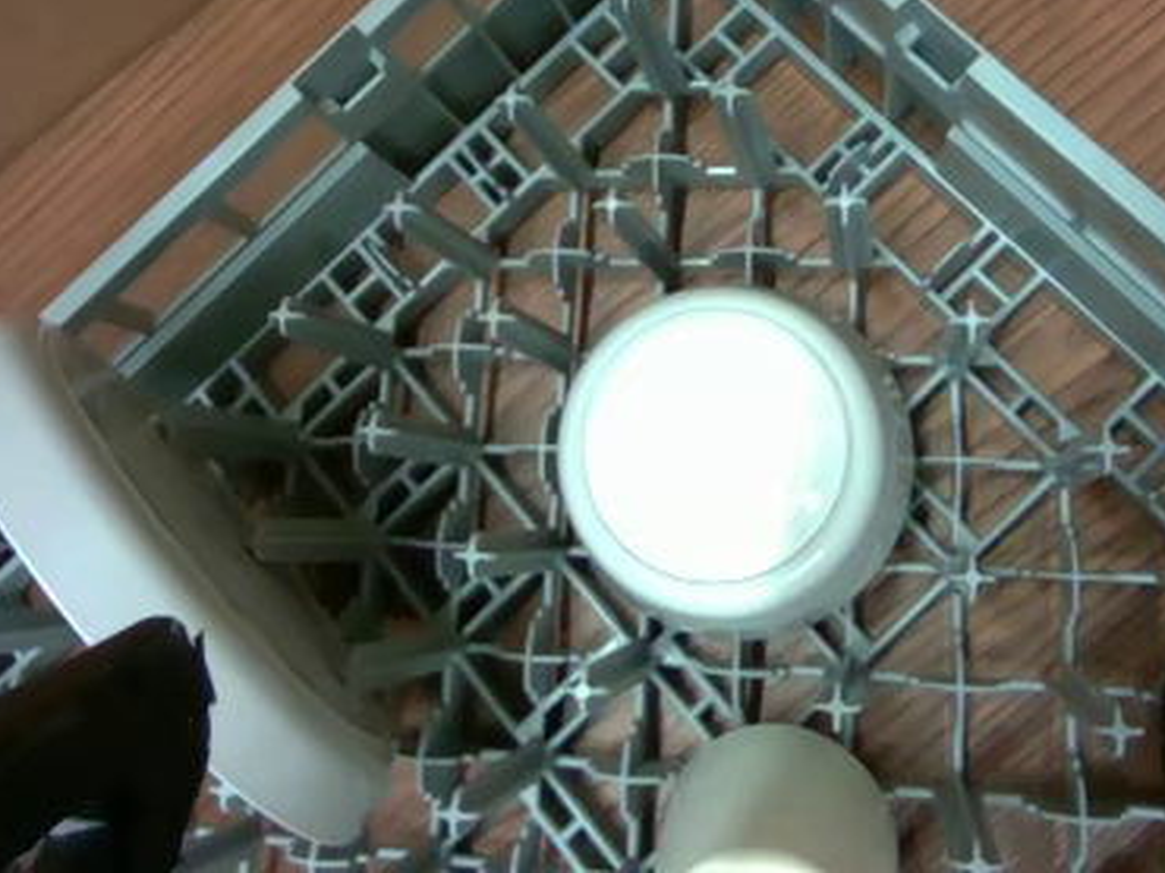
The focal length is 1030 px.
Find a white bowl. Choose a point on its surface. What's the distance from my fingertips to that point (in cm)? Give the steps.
Where the fingertips would meet: at (681, 676), depth ≈ 9.5 cm
White bowl: at (732, 461), depth ≈ 30.0 cm
Ahead = object depth - fingertip depth = 30.0 - 9.5 = 20.5 cm
Right of the fingertips ≈ 1.4 cm
Down from the fingertips ≈ 1.2 cm
Total distance = √(ahead² + right² + down²) = √(20.5² + 1.4² + 1.2²) = 20.6 cm
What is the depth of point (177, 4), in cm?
48.1
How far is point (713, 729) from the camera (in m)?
0.36
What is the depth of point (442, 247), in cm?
38.9
